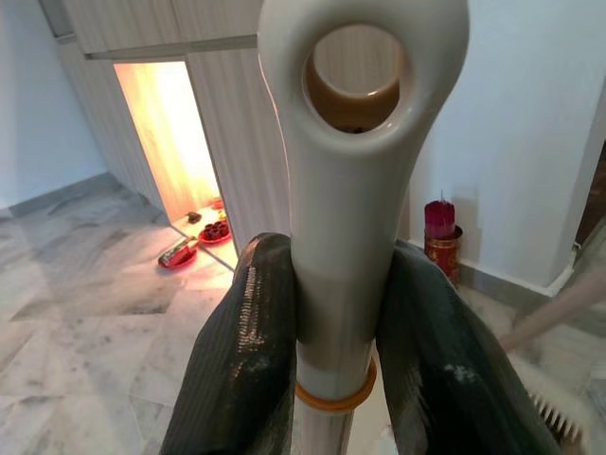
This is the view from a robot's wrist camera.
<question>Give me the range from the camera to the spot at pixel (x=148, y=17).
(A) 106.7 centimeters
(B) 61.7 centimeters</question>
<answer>(A)</answer>
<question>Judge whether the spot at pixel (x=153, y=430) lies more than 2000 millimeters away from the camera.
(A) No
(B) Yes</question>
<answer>(A)</answer>
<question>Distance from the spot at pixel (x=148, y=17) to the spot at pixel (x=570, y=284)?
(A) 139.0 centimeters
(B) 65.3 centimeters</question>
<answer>(A)</answer>
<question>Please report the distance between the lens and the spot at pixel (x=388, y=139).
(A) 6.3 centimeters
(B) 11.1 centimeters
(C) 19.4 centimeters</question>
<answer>(A)</answer>
